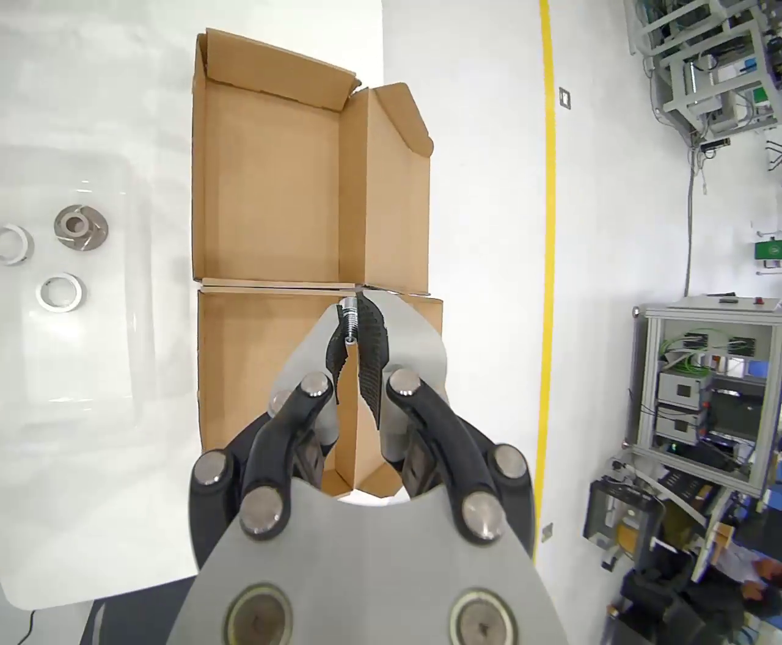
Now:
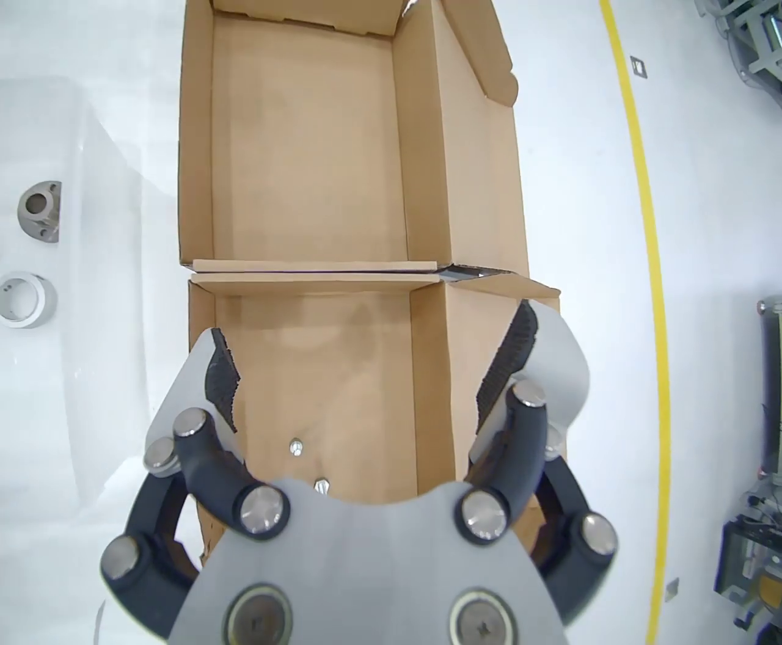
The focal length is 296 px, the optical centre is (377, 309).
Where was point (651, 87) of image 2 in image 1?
[572, 117]
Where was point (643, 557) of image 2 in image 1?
hidden
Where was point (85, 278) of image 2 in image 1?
[108, 278]
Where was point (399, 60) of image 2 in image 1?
[343, 130]
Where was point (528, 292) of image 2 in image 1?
[421, 300]
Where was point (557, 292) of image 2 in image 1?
[439, 300]
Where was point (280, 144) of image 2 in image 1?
[254, 189]
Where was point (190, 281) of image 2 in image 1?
[199, 291]
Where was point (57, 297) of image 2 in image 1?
[87, 292]
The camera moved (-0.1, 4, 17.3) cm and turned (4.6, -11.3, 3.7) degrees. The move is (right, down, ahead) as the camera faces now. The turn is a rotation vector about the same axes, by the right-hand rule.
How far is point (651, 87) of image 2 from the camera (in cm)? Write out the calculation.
Match in image 1: (572, 117)
Lens distortion: too large to triangulate
Depth by eye ≈ 152.2 cm
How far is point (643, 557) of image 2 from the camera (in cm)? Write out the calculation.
Match in image 1: hidden, so can't triangulate
Depth by eye ≈ 133.1 cm
